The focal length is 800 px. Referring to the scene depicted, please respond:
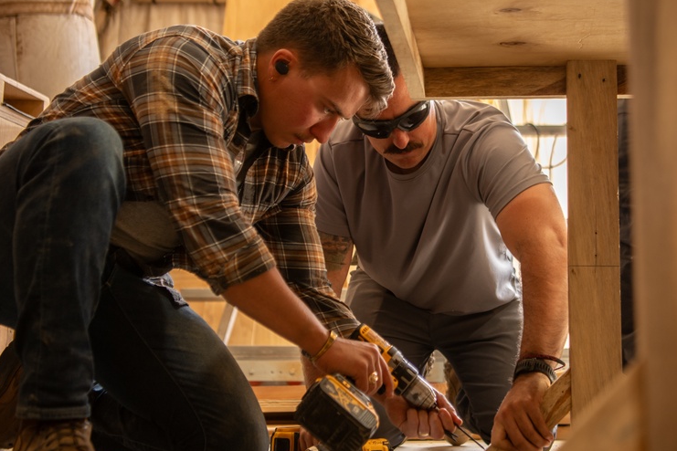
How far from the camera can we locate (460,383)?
3.19 metres

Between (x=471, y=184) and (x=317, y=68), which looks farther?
(x=471, y=184)

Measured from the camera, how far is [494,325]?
300 cm

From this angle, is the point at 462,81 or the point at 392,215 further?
the point at 392,215

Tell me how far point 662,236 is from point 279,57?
1.30 metres

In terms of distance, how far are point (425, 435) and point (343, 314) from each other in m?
0.39

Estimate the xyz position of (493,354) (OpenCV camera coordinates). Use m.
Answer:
(0.59, 0.49, 2.98)

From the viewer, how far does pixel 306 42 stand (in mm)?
1844

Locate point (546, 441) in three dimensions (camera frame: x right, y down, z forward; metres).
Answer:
(0.49, 0.50, 1.84)

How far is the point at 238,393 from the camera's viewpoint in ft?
6.41

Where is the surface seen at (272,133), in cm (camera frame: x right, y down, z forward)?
(-16, -22, 194)

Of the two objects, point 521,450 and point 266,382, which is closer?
point 521,450

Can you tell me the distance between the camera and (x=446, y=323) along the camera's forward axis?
3.01 m

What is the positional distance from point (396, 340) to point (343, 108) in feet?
4.39

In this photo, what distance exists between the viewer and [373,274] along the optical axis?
3.03 meters

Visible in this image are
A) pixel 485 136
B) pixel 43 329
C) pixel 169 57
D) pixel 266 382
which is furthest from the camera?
pixel 266 382

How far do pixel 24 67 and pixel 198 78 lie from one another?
2486 mm

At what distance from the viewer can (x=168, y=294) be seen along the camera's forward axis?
1.99 m

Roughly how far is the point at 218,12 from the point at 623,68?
5.58 metres

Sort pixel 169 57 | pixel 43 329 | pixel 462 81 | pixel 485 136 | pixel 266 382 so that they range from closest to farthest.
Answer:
pixel 43 329 < pixel 169 57 < pixel 462 81 < pixel 485 136 < pixel 266 382

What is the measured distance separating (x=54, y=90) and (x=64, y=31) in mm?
335

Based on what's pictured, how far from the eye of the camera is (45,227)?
1.42 meters

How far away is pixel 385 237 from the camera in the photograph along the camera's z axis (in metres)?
2.94
